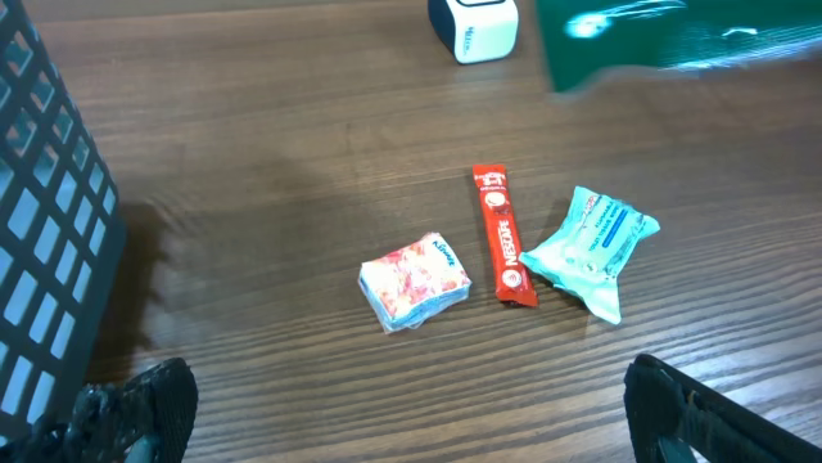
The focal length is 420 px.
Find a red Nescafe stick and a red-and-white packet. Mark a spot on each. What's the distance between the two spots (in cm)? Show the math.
Red Nescafe stick: at (501, 232), depth ≈ 35.3 cm
Red-and-white packet: at (414, 282), depth ≈ 30.3 cm
Gap in the image plane ≈ 8.2 cm
Depth gap = 35.3 - 30.3 = 5.0 cm
Total distance = √(gap in the image plane² + depth gap²) = √(8.2² + 5.0²) = 9.6 cm
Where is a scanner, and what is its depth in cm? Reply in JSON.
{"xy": [474, 27], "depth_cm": 50.2}
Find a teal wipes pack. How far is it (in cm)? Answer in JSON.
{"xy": [594, 242], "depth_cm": 32.9}
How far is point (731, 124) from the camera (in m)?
0.497
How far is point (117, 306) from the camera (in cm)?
30.8
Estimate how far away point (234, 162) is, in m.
0.405
